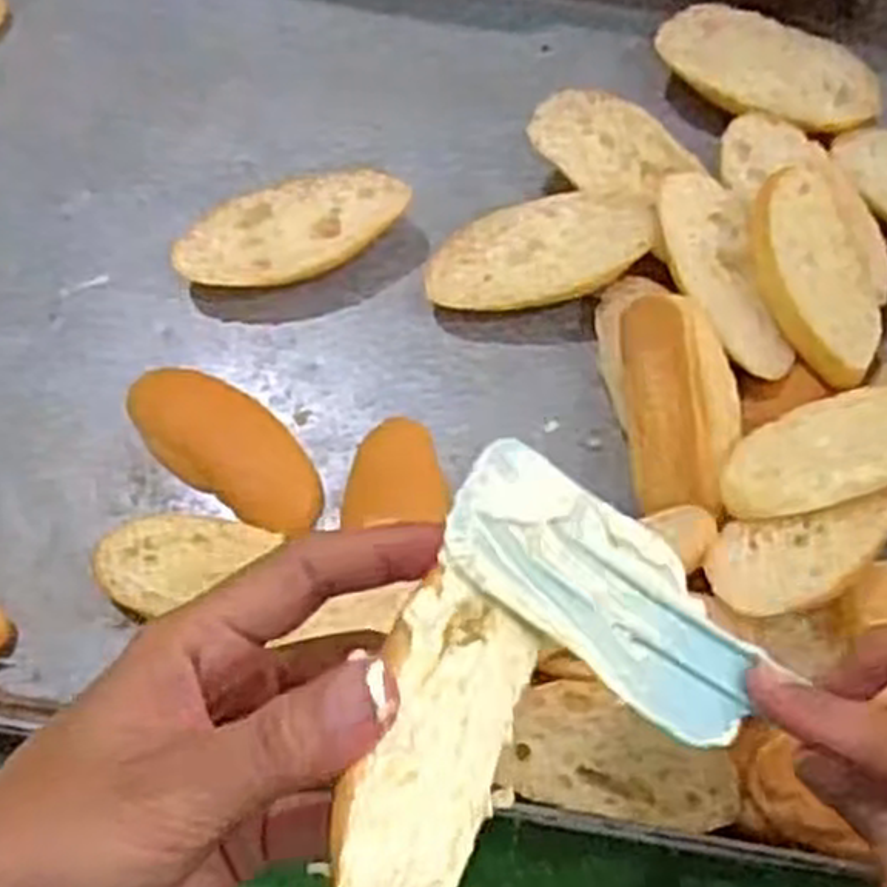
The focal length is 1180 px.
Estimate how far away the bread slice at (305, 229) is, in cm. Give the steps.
Opposite edges: (175, 271), (411, 193)
True span ~ 10.2 cm
Apparent span = sqrt((411 - 175)**2 + (271 - 193)**2) = 249 px
Distance from the camera = focal length * true span / apparent span = 1180 * 10.2 / 249 = 48.3 cm
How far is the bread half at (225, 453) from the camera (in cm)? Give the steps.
Opposite edges: (131, 384), (322, 510)
True span ~ 8.8 cm
Apparent span = sqrt((322 - 131)**2 + (510 - 384)**2) = 229 px
Distance from the camera = focal length * true span / apparent span = 1180 * 8.8 / 229 = 45.3 cm
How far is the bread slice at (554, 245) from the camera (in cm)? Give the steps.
Opposite edges: (423, 283), (655, 225)
True span ~ 9.6 cm
Apparent span = sqrt((655 - 423)**2 + (283 - 225)**2) = 239 px
Distance from the camera = focal length * true span / apparent span = 1180 * 9.6 / 239 = 47.4 cm
